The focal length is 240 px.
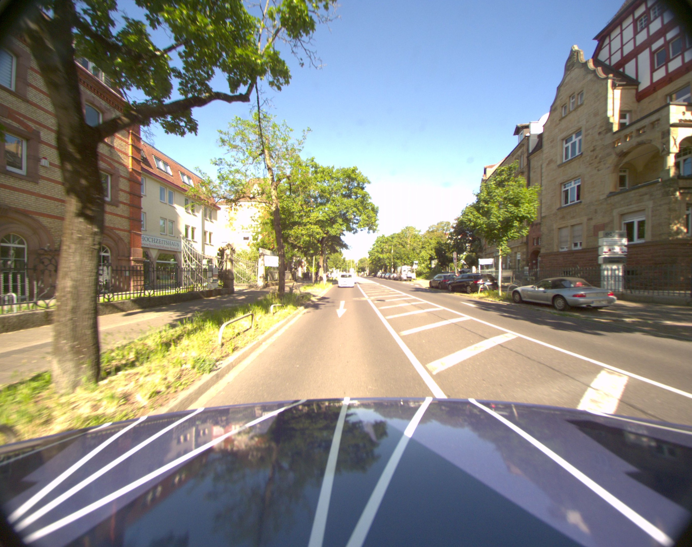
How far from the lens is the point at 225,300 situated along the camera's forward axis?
1216 centimetres

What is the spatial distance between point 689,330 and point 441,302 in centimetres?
876

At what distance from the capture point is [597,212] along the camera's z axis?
54.7ft

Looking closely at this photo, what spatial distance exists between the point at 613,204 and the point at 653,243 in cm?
348

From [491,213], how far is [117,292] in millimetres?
20943

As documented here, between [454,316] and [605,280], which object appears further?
[605,280]

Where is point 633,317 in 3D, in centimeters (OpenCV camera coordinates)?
(1090, 158, 927)

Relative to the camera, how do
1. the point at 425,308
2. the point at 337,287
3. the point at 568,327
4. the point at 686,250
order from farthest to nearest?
1. the point at 337,287
2. the point at 686,250
3. the point at 425,308
4. the point at 568,327

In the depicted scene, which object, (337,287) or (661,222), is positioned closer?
(661,222)

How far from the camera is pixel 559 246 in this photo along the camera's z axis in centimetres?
1982

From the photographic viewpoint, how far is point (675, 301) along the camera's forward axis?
11.1m

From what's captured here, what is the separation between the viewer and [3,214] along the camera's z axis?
356 inches

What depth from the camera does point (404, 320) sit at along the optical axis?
348 inches

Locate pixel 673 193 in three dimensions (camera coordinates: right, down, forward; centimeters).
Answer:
(1732, -437, 1290)

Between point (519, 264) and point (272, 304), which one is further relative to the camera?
point (519, 264)

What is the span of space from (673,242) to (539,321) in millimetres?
11264

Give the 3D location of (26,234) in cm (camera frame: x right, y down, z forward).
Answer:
(-1300, -169, 984)

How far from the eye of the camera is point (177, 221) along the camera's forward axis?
25202 millimetres

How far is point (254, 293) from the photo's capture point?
16.1 meters

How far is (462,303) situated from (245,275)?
18.3m

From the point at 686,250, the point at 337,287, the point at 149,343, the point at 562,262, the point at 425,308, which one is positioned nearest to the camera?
the point at 149,343

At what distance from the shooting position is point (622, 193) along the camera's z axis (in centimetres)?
1631

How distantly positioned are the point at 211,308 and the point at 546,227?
2585 cm
